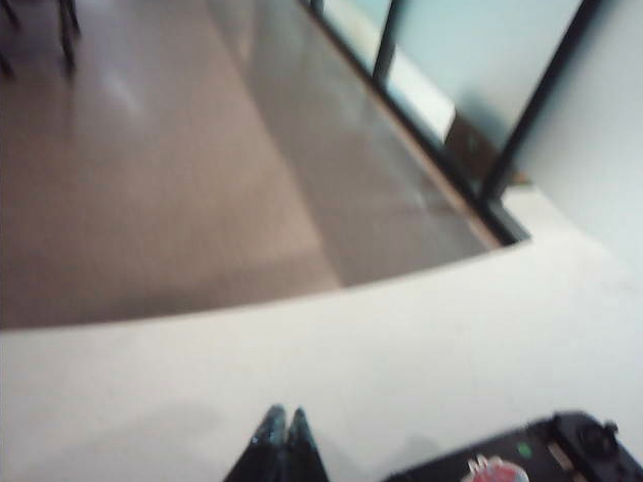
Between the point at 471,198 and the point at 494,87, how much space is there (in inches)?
17.45

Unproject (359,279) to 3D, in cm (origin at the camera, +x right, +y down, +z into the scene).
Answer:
(12.6, 12.8, 152.1)

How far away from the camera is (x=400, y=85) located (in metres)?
2.47

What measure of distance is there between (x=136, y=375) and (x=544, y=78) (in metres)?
1.59

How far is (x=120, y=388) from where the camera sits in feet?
1.16

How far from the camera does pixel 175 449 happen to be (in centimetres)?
33.0

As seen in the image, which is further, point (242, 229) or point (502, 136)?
point (502, 136)

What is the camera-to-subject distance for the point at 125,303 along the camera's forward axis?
129.9cm

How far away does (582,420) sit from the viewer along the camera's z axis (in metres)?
0.37

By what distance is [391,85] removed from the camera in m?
2.52

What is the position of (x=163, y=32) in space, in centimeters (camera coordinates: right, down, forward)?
(-87.0, -115.1, 259.6)

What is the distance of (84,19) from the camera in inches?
99.46

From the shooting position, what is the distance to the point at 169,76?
2.26 m

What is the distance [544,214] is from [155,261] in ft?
4.88

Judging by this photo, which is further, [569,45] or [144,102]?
[144,102]

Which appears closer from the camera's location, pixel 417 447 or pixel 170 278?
pixel 417 447

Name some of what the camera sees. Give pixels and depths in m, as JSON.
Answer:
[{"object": "remote control", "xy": [549, 459], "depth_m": 0.345}]

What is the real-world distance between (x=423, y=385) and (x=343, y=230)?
4.226 feet
